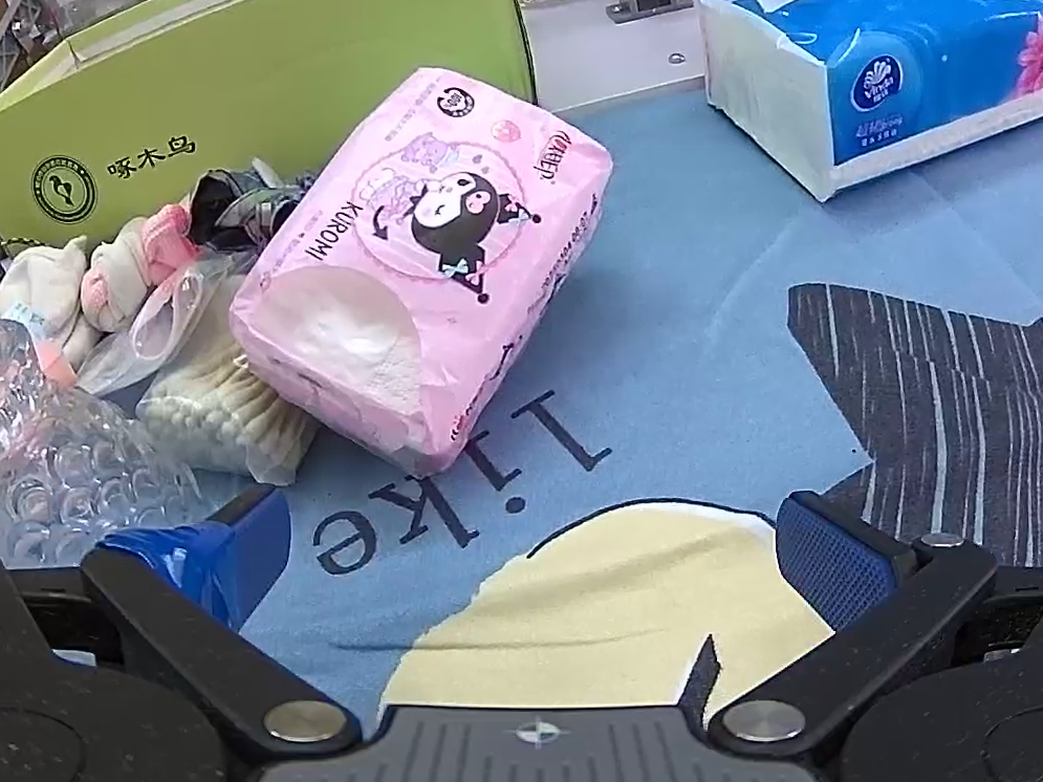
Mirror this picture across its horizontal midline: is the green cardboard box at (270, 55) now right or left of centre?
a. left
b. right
a
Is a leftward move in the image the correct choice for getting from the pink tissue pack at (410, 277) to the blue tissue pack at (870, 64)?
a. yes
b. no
b
